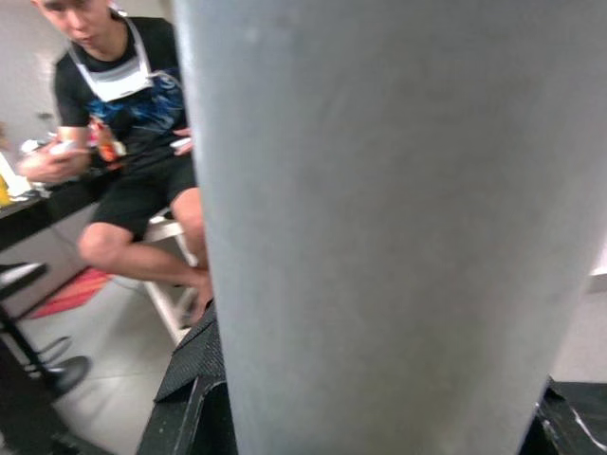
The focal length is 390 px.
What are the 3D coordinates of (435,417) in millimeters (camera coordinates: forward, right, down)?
(56, 19, 28)

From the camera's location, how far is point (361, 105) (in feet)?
0.135

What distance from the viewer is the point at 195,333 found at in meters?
0.080

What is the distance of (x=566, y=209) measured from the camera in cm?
4.6

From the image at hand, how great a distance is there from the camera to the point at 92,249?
1.047 m

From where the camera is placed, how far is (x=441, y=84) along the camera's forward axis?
0.040 metres

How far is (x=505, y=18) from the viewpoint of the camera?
38 millimetres

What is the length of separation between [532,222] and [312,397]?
38 mm

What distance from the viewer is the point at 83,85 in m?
1.055

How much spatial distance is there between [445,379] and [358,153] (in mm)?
34

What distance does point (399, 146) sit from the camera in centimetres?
4.2

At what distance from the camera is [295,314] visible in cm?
5.2

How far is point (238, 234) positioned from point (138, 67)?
3.911 feet

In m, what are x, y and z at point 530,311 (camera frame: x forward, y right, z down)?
(0.051, 0.030, 0.012)

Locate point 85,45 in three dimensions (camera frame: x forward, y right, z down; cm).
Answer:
(97.8, -56.2, -46.0)

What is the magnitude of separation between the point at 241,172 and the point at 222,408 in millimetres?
41

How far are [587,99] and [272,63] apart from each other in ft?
0.113
